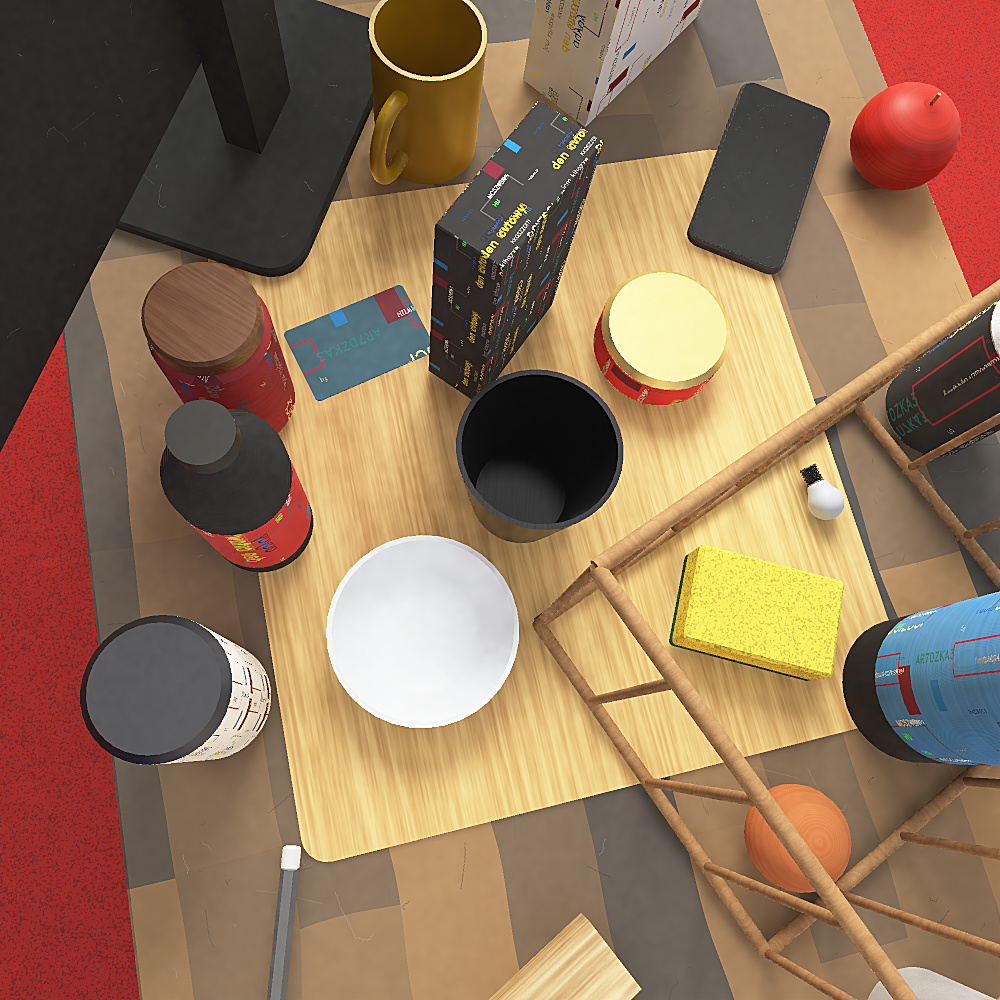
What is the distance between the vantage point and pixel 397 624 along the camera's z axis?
1.703 ft

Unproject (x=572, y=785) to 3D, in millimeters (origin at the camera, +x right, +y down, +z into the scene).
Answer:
(43, 168, 508)

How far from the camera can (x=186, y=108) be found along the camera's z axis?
1.947ft

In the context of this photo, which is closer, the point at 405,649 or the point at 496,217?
the point at 496,217

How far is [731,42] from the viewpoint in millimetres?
669

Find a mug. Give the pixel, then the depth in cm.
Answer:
(425, 103), 53.0 cm

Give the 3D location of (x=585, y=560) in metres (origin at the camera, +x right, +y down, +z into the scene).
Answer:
(0.054, 0.038, 0.545)

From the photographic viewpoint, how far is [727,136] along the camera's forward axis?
633 millimetres

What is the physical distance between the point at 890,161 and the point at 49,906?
4.510ft

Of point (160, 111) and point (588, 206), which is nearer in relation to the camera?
point (160, 111)

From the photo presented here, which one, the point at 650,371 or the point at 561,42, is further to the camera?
the point at 561,42

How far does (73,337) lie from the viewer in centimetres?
55.3

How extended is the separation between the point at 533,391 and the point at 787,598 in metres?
0.196

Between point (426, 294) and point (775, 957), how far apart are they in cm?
45.1

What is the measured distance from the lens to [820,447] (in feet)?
1.910

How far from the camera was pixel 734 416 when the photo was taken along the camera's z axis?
1.910 ft

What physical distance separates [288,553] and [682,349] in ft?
0.905

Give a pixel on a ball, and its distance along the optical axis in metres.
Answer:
[811,826], 0.461 metres

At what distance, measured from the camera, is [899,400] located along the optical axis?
0.574m
